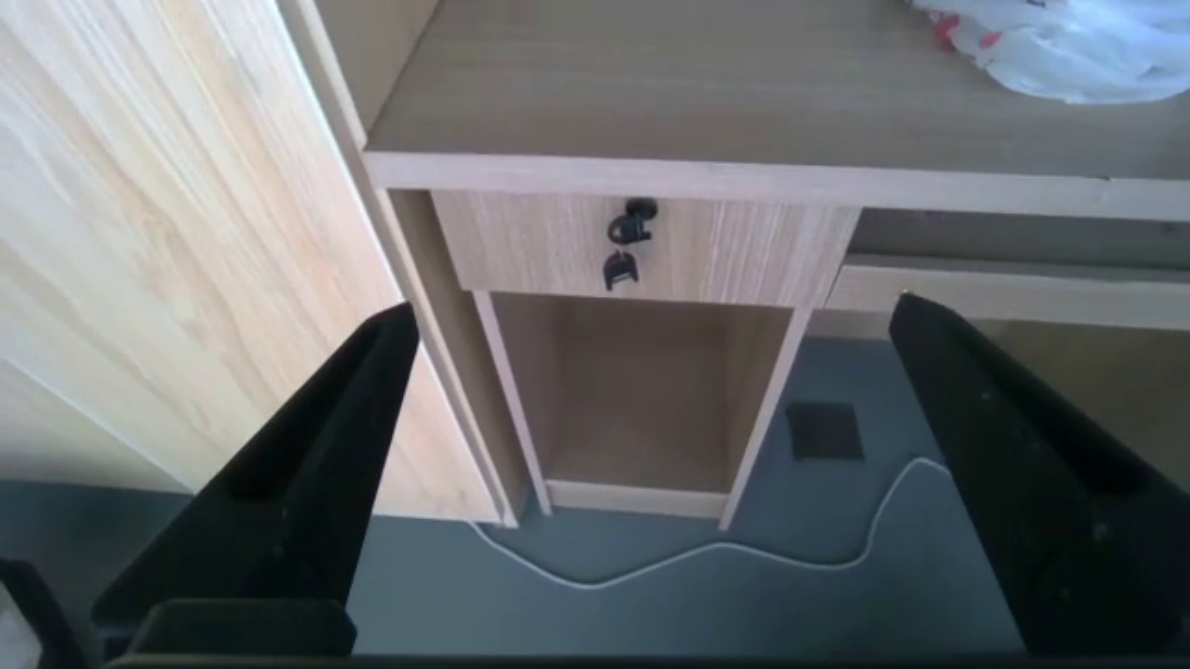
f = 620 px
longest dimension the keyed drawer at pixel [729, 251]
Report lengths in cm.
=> 30.0 cm.
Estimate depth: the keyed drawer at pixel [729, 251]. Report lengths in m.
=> It's about 0.470 m away.
